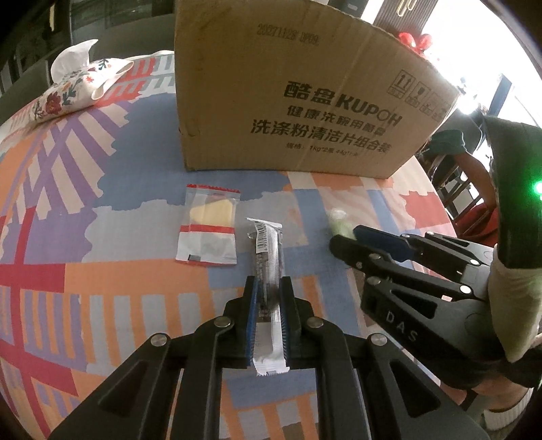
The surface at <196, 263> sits 0.136m from the camera.
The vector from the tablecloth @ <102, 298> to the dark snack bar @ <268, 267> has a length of 0.123m.
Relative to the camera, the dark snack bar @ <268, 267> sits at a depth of 0.128m.
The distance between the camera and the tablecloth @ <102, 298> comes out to 0.108m.
